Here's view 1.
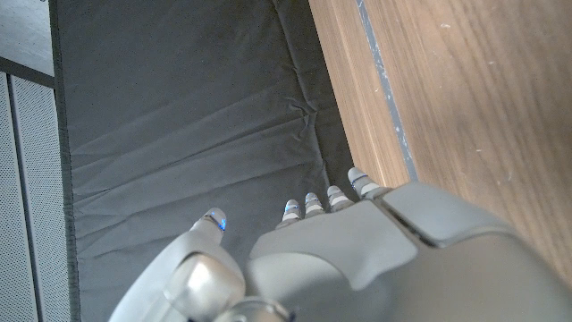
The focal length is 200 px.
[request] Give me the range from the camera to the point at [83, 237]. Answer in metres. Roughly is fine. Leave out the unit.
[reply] 0.60
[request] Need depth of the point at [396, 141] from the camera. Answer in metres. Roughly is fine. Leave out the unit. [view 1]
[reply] 0.26
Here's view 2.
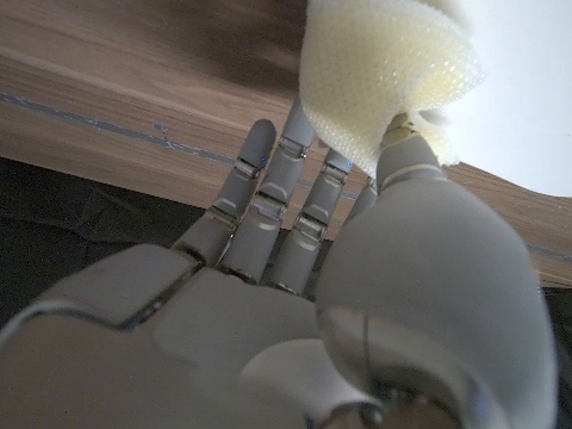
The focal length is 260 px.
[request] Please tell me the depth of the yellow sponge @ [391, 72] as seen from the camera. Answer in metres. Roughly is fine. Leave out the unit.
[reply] 0.09
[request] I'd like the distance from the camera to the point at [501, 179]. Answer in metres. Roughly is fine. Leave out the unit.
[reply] 0.23
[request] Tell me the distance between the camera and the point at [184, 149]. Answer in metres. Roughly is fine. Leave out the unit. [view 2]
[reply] 0.31
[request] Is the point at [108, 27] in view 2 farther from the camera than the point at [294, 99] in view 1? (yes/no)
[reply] No
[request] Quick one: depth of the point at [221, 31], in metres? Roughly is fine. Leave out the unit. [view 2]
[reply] 0.15
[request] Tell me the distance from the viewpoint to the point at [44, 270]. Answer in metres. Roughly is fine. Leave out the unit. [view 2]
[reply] 0.49
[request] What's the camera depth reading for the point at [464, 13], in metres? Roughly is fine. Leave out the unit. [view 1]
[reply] 0.13
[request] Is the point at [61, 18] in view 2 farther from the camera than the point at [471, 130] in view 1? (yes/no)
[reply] Yes
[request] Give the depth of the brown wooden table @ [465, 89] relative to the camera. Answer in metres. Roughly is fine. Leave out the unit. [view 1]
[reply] 0.14
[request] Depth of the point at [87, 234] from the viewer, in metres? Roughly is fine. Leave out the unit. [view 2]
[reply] 0.51
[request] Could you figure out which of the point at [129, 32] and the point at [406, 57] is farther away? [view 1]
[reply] point at [129, 32]
